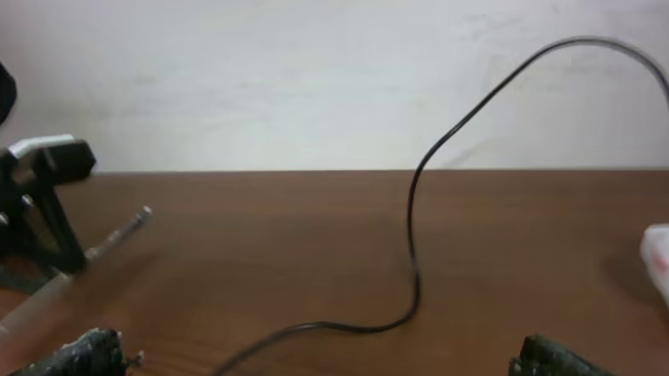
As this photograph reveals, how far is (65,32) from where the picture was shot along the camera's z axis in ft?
2.272

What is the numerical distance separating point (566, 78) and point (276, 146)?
1.381 feet

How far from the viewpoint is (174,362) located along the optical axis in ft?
1.102

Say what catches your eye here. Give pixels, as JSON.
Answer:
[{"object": "cable", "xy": [412, 253]}]

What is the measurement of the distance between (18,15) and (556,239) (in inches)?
35.32

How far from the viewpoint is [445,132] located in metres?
0.593

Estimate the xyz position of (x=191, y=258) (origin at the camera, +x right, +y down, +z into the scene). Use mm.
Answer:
(-169, 84, 481)

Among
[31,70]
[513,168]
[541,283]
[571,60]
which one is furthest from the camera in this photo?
[31,70]

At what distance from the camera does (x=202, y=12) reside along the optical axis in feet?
2.007

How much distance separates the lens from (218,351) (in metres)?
0.342

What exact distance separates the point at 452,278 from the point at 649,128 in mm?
347

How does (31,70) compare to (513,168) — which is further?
(31,70)

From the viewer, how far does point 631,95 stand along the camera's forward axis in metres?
0.510

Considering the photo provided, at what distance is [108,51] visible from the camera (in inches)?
27.04

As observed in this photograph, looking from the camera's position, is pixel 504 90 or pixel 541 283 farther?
pixel 504 90

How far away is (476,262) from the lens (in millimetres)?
409

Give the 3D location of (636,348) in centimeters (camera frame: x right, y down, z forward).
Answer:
(21.7, 11.6, 29.6)

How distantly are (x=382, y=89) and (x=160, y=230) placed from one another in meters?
0.365
